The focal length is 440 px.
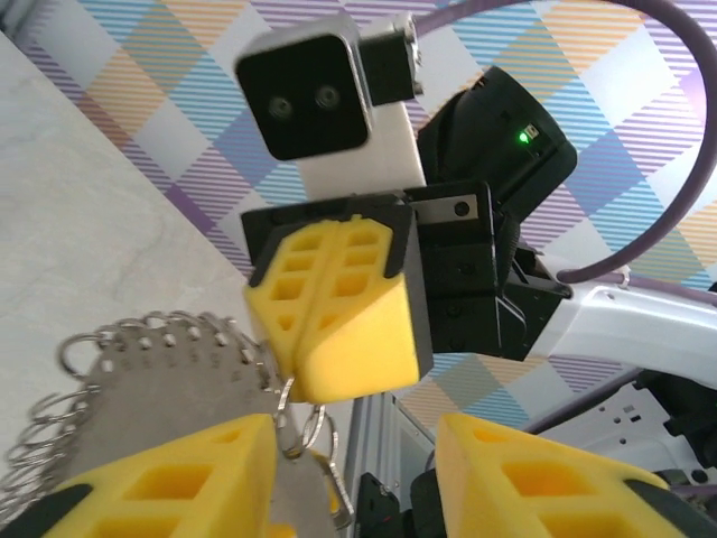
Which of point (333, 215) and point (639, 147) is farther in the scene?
point (639, 147)

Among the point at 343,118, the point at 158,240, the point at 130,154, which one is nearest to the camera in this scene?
the point at 343,118

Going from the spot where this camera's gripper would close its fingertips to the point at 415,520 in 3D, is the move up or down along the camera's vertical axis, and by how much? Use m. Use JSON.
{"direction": "down", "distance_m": 0.217}

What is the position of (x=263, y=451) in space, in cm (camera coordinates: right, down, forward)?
(-1.7, 3.4, 8.3)

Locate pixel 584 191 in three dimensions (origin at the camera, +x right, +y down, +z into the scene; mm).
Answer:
(332, -113, 624)

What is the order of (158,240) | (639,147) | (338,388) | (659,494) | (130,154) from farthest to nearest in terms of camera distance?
(130,154), (639,147), (158,240), (338,388), (659,494)

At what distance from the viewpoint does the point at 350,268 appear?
0.131 m

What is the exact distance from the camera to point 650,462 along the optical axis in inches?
14.41

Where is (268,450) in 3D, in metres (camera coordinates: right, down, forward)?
(-0.017, 0.036, 0.088)

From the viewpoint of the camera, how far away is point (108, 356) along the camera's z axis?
0.441 feet

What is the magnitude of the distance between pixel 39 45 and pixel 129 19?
14.2cm

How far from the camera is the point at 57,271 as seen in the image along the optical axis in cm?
39.9

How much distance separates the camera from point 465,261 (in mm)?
173

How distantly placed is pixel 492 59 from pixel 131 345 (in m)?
0.586

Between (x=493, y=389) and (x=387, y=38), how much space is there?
0.725 meters

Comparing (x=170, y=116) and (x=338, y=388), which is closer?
(x=338, y=388)

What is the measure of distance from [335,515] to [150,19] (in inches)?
26.84

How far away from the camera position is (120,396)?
129 millimetres

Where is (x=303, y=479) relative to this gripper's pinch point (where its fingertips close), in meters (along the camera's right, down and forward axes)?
(-0.013, 0.018, 0.019)

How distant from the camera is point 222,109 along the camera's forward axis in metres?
0.629

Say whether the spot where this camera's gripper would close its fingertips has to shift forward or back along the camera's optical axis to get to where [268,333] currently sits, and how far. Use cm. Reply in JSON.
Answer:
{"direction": "forward", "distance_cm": 2.5}

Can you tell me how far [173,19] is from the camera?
23.20 inches

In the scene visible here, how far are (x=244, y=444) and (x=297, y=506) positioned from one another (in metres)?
0.047

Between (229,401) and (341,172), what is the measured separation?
0.101 meters

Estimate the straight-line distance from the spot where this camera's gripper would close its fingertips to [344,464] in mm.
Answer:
524

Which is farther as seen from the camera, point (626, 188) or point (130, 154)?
point (130, 154)

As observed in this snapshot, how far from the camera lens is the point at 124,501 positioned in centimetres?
6.0
